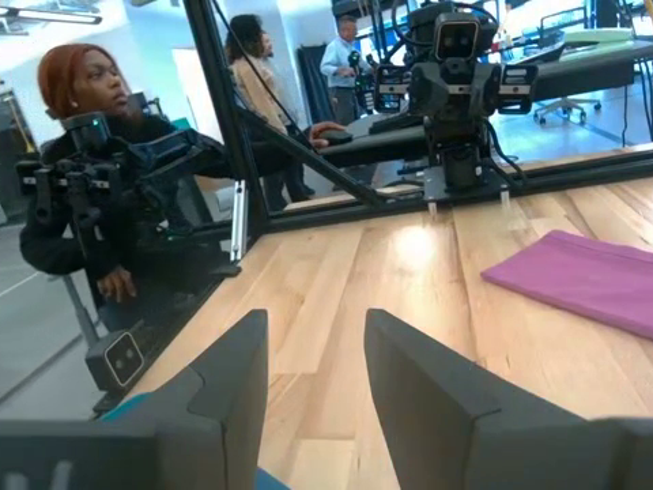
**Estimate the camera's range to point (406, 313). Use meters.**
approx. 0.464 m

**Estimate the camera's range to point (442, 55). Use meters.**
approx. 0.555 m

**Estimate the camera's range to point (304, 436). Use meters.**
approx. 0.332 m

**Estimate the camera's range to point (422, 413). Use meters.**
approx. 0.076 m

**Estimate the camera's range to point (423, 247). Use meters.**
approx. 0.613 m

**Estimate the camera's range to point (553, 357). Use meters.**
approx. 0.362 m

